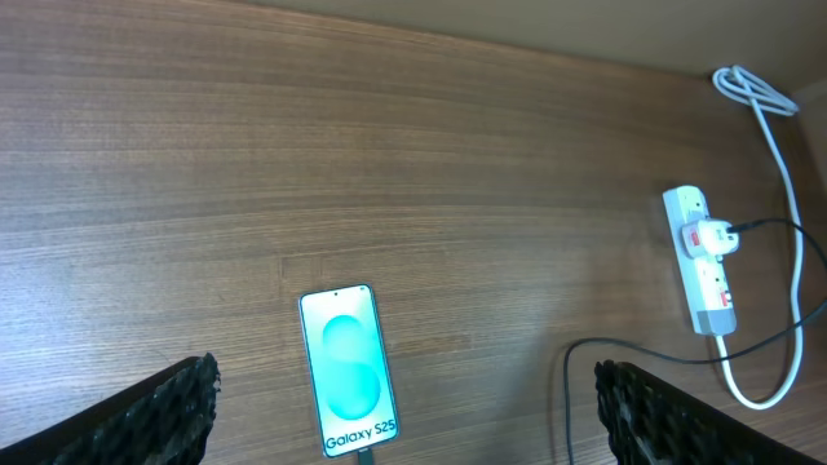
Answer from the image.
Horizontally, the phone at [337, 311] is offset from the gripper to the left.
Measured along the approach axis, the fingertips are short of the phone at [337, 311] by 25 cm.
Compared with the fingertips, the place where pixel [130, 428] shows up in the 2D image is lower.
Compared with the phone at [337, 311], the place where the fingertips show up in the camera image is lower.
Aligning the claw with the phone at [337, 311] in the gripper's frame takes 7 cm left and 17 cm down.
